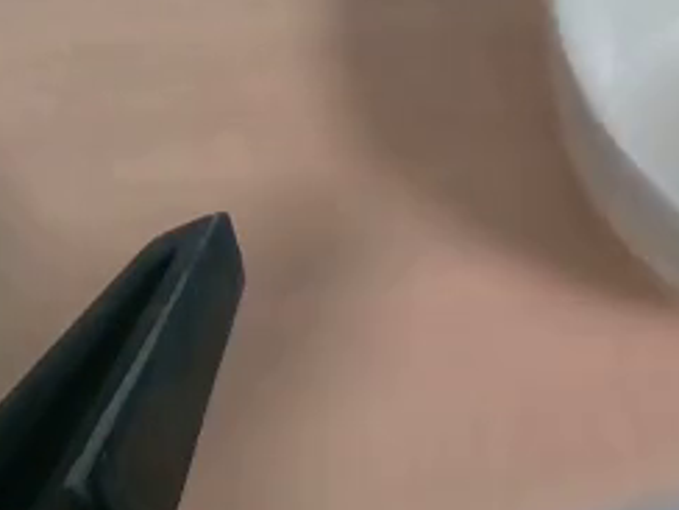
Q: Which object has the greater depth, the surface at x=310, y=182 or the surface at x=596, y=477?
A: the surface at x=310, y=182
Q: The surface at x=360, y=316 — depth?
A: 7.8 inches
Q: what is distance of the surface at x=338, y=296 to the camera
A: 7.9 inches
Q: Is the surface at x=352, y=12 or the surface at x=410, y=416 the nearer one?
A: the surface at x=410, y=416
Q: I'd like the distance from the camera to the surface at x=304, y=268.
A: 8.0 inches
